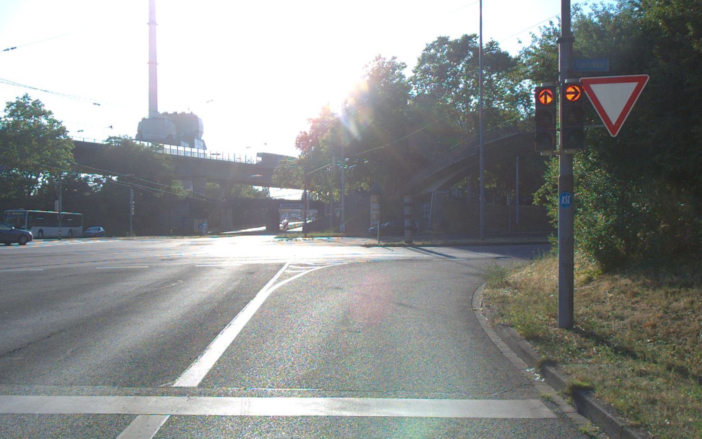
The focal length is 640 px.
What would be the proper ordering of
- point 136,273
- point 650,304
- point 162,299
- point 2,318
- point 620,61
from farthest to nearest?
point 136,273 → point 162,299 → point 620,61 → point 2,318 → point 650,304

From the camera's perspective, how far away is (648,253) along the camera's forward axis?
446 inches

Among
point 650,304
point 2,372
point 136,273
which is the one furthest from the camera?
point 136,273

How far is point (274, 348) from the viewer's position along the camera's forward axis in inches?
300

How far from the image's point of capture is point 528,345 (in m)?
7.45

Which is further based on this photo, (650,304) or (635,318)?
(650,304)

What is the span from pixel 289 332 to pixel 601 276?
631 centimetres

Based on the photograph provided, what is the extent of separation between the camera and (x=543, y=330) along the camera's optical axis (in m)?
7.90

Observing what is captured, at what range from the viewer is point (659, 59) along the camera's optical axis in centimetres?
1037

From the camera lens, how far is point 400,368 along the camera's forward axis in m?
6.63

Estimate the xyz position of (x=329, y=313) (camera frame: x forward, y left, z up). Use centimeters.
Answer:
(1037, 35, -145)

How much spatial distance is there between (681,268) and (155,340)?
26.3 ft

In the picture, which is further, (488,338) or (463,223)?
(463,223)

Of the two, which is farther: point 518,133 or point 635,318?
point 518,133

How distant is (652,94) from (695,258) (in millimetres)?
2666

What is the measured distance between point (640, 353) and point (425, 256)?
61.6 feet

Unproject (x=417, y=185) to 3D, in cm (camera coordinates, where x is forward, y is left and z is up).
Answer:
(7682, -807, 386)

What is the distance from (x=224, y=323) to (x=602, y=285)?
6.40m

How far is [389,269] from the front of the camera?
1906 centimetres

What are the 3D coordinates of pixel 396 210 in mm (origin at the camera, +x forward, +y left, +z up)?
(76243, -5449, 971)

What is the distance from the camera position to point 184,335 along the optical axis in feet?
27.3

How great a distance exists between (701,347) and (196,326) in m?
6.35

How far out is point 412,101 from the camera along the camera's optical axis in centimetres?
7884
